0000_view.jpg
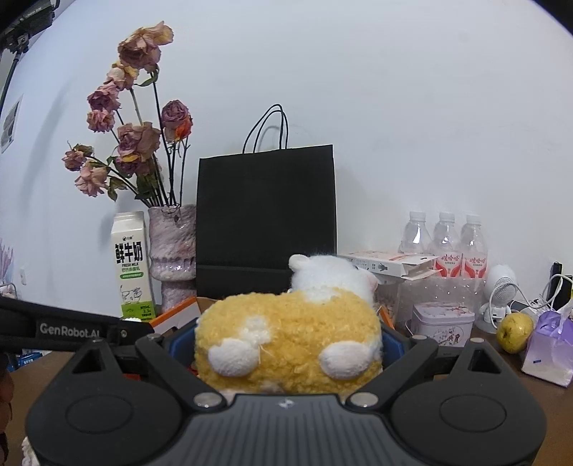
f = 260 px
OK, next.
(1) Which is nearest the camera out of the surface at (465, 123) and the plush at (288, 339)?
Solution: The plush at (288, 339), by the look of it.
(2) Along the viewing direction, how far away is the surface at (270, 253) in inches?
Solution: Around 17.3 inches.
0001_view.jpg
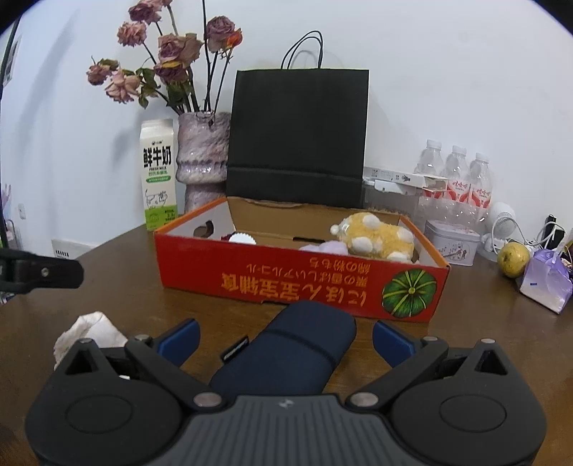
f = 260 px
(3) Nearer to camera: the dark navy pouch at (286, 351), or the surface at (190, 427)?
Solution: The closer one is the surface at (190, 427).
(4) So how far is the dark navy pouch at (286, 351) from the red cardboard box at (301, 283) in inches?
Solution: Close to 3.8 inches.
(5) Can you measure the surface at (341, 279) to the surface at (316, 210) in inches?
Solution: Somewhere around 9.0 inches.
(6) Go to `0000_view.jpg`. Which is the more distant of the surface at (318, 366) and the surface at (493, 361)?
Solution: The surface at (318, 366) sits farther back.
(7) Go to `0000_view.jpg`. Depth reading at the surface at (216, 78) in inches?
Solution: Estimated at 20.5 inches.
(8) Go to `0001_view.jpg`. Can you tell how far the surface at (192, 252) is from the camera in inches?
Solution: Roughly 10.8 inches from the viewpoint.
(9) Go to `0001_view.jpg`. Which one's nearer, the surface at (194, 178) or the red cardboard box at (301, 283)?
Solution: The red cardboard box at (301, 283) is nearer.
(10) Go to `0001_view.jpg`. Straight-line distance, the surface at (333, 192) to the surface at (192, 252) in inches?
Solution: That's roughly 11.0 inches.
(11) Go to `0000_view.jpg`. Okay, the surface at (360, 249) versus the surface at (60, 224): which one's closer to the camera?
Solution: The surface at (360, 249) sits closer.
